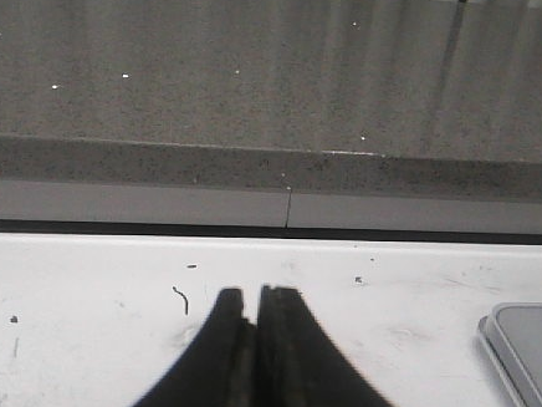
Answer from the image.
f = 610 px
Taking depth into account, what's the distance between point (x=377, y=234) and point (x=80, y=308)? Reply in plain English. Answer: That's roughly 28.2 centimetres.
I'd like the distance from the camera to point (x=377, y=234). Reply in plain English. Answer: Looks like 59.2 centimetres.
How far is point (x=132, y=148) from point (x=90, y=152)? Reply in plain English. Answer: About 3.5 centimetres, straight-line.
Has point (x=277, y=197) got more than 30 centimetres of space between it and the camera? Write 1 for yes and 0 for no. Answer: 1
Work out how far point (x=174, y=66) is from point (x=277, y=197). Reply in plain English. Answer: About 22.1 centimetres.
